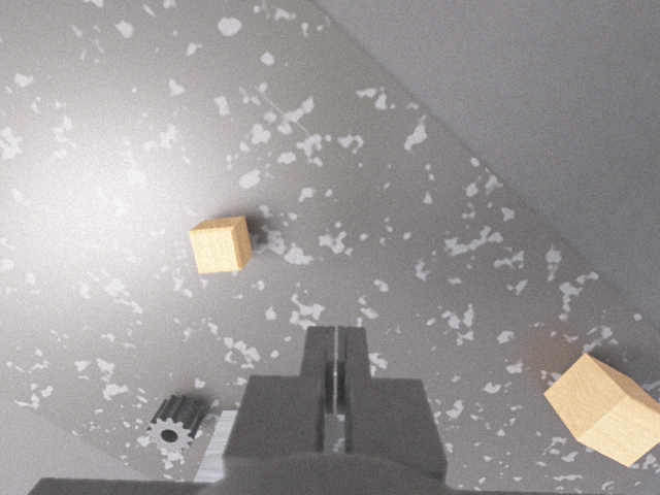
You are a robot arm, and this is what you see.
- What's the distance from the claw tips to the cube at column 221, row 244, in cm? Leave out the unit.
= 6.4
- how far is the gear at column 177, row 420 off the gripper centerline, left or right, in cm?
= left 8.3
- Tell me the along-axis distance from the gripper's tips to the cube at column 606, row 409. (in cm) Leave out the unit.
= 2.2
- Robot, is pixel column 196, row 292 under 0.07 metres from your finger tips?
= no
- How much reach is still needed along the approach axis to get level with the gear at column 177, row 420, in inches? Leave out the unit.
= 1.6
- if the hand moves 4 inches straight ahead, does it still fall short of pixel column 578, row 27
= no
